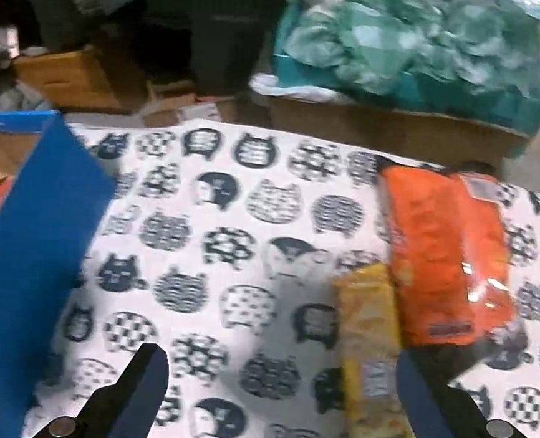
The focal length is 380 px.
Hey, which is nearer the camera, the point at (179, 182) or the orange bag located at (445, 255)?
orange bag located at (445, 255)
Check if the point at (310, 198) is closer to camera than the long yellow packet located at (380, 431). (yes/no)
no
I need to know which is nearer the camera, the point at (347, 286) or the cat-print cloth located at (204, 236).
point at (347, 286)
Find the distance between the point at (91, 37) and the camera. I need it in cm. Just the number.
58.4
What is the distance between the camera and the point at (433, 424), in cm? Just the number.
7.6
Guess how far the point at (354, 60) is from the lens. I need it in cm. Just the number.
33.5
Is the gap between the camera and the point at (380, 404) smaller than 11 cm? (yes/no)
no
